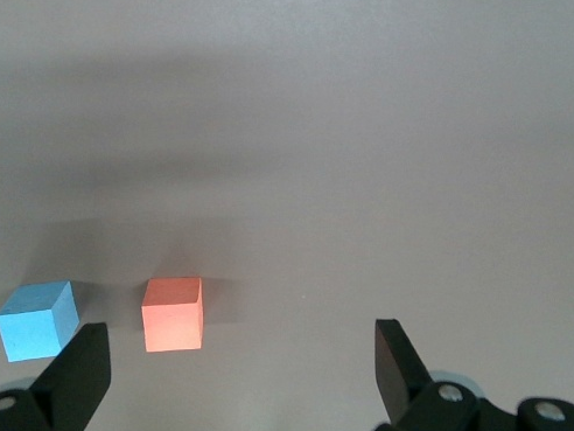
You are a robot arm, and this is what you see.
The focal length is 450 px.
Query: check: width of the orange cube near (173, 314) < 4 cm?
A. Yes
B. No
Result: B.
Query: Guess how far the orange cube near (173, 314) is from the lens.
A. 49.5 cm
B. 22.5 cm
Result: A.
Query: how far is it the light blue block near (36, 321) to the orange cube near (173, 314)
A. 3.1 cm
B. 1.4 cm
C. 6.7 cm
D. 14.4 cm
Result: D.
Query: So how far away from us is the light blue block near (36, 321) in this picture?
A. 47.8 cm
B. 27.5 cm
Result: A.
